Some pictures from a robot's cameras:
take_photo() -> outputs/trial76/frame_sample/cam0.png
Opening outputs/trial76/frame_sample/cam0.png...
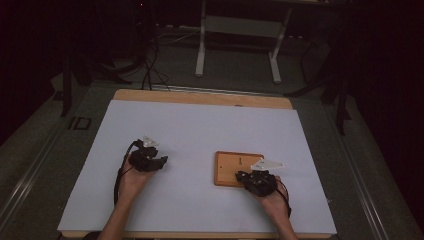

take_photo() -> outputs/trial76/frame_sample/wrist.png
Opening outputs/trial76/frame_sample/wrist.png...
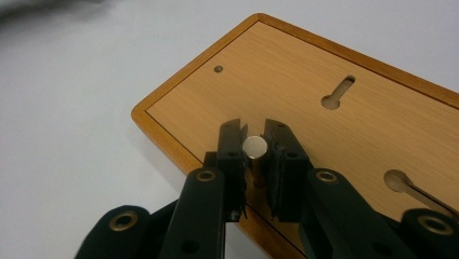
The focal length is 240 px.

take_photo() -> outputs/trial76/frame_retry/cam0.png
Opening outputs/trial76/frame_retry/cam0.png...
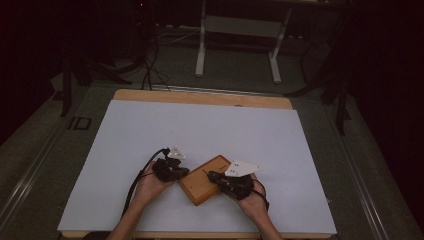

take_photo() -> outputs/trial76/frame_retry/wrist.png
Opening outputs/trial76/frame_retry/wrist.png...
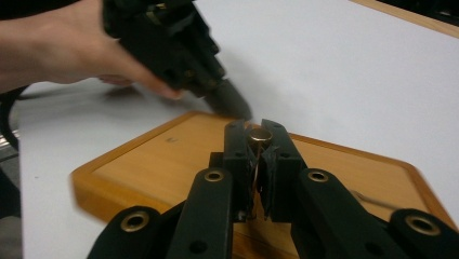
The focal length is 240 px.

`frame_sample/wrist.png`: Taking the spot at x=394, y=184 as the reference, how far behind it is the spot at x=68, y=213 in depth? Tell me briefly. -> Looks like 2.3 cm.
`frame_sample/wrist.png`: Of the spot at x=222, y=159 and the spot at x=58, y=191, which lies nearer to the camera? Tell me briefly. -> The spot at x=222, y=159.
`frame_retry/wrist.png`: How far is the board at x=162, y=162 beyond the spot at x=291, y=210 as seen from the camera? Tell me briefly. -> I'd say 3.7 cm.
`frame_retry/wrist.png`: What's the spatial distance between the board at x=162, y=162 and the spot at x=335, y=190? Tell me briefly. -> About 7.8 cm, straight-line.
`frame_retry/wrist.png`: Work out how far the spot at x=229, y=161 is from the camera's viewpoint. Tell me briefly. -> It's about 7.5 cm away.
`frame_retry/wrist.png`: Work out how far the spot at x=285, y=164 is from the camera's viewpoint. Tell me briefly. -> 7.5 cm, roughly.
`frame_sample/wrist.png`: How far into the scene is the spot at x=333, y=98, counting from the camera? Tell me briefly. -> Somewhere near 14.4 cm.
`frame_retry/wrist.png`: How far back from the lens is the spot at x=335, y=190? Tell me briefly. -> Its depth is about 6.3 cm.
